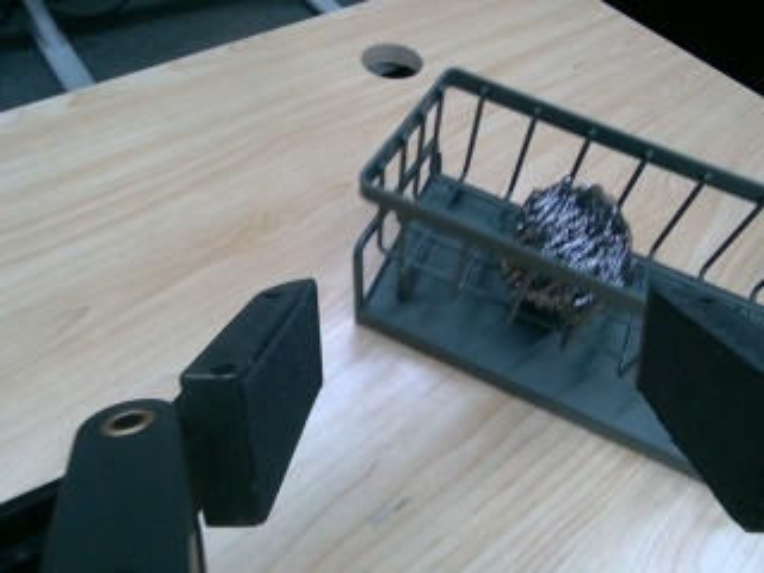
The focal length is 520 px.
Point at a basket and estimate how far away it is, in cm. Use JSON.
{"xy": [428, 247], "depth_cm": 27.9}
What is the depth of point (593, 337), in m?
0.267
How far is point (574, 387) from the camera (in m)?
0.257
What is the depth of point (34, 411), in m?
0.233
